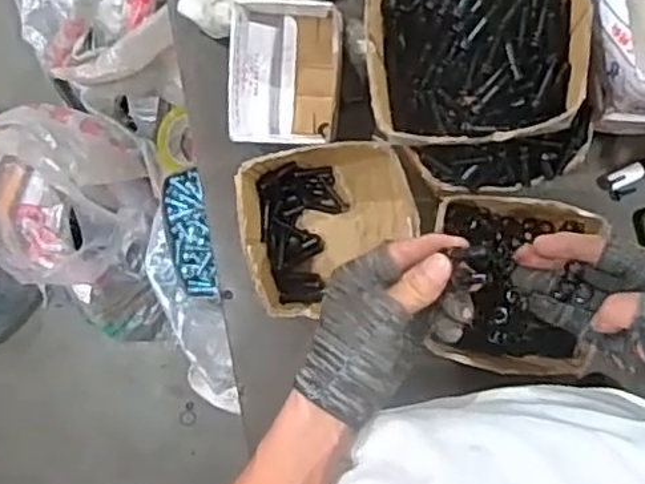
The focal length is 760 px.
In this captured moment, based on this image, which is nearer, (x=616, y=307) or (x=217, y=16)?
(x=616, y=307)

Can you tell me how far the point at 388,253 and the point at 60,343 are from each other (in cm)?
107.3

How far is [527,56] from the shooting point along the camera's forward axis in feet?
1.843

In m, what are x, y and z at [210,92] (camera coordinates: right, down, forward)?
(-0.105, -0.141, 0.720)

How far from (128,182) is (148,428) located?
463 mm

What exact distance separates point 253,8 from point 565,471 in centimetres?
46.8

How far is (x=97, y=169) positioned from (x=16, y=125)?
13.5 cm

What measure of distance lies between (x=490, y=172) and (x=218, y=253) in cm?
26.2

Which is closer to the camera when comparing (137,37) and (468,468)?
(468,468)

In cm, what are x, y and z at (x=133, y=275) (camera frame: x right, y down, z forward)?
(-32.1, 5.8, 129.8)

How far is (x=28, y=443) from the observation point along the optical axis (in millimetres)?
1480

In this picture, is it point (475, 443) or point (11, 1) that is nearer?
point (475, 443)

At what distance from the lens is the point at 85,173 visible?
1.199 m

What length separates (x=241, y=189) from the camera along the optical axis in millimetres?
645

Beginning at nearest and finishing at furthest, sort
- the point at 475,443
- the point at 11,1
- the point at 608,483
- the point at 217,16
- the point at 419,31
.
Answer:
the point at 608,483 < the point at 475,443 < the point at 419,31 < the point at 217,16 < the point at 11,1

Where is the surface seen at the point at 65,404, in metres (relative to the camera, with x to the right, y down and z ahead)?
(-0.490, 0.311, 1.455)

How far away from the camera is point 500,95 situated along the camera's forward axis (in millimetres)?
574

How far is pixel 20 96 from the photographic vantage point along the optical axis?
1.419 m

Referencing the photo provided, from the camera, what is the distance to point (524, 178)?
61.6cm

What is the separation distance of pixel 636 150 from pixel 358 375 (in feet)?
1.129

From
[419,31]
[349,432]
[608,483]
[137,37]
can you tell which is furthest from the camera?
[137,37]

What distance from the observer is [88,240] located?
3.700ft

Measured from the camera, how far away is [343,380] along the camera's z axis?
0.494 meters
